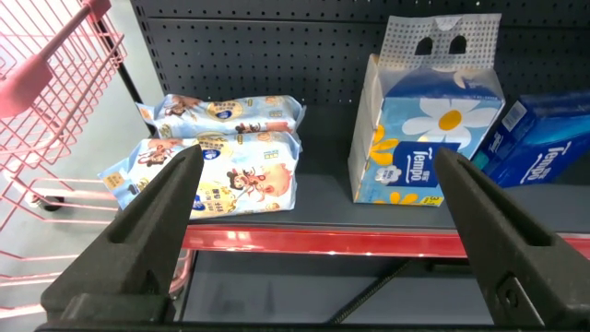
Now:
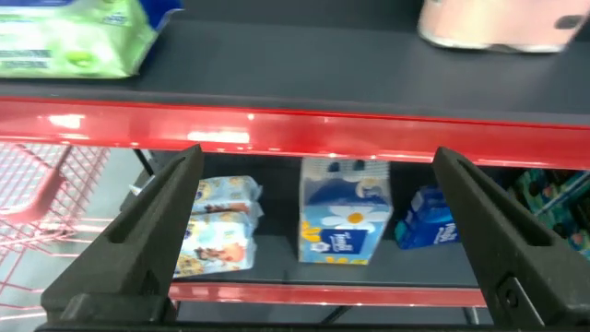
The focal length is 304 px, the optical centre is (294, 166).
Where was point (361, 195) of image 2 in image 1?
[462, 85]
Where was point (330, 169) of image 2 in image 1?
[419, 50]
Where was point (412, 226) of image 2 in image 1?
[500, 154]
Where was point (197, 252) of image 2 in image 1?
[230, 176]
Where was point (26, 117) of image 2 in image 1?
out of view
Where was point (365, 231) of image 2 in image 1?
[456, 146]
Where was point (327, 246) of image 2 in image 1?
[398, 174]
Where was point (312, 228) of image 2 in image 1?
[386, 139]
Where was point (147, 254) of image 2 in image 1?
on the gripper
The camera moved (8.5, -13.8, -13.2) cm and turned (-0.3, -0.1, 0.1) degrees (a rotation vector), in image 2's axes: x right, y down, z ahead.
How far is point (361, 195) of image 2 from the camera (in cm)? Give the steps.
Same point in image 1: (462, 85)
Lens distortion: small
Corrected for the turn = (462, 85) rotated by (0.3, 0.1, -0.1) degrees = (463, 83)
Shift in y = 83 - 195 = -112 px
Pixels from centre = 83 - 166 = -83 px
Depth = (focal length * move down - pixels from centre * move ahead) / shift = (304 * (-13.8) - (-83) * (-13.2)) / (-112) = (-4195.2 - 1095.6) / (-112) = -5290.8 / (-112) = 47.2 cm
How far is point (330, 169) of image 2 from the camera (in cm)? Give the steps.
Same point in image 1: (419, 50)
Lens distortion: small
Corrected for the turn = (419, 50) rotated by (0.3, 0.1, -0.1) degrees = (420, 48)
Shift in y = 48 - 169 = -121 px
Pixels from centre = 48 - 166 = -118 px
Depth = (focal length * move down - pixels from centre * move ahead) / shift = (304 * (-13.8) - (-118) * (-13.2)) / (-121) = (-4195.2 - 1557.6) / (-121) = -5752.8 / (-121) = 47.5 cm
